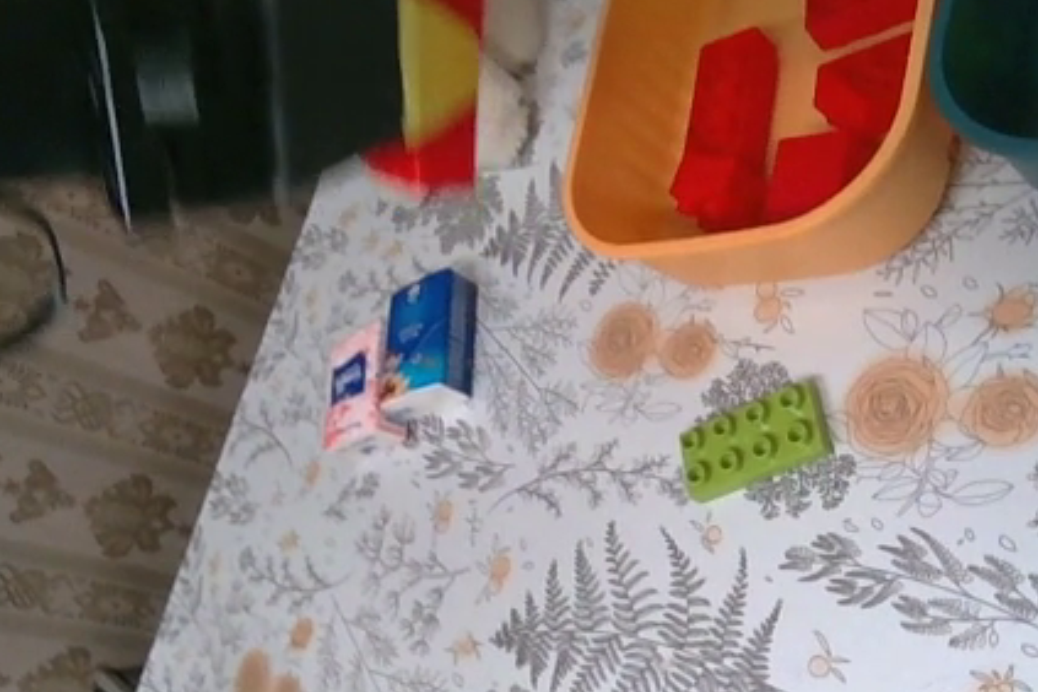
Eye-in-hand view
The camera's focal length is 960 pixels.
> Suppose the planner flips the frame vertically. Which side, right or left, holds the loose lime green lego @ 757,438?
right
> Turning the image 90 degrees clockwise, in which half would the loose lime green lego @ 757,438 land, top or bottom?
bottom
